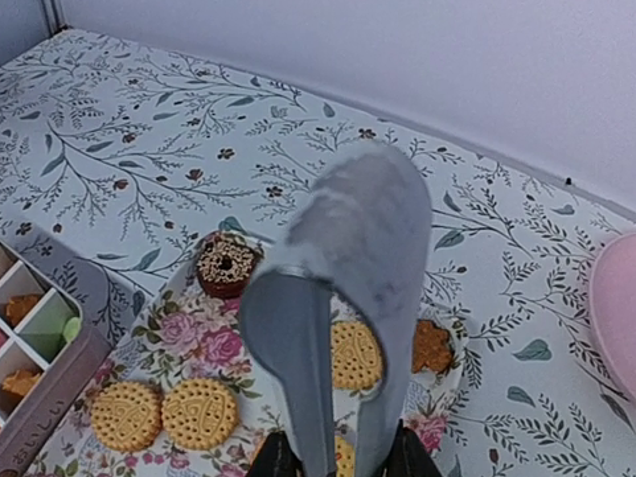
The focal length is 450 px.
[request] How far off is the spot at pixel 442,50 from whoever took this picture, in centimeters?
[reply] Approximately 42.1cm.
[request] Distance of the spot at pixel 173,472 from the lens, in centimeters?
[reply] Close to 23.9cm.
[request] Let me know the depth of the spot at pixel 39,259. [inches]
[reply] It's roughly 13.4in from the lens.
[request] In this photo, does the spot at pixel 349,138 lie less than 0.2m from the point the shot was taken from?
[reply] no
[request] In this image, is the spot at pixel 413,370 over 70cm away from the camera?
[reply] no
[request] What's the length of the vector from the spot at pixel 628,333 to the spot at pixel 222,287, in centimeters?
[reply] Just about 31.7cm.
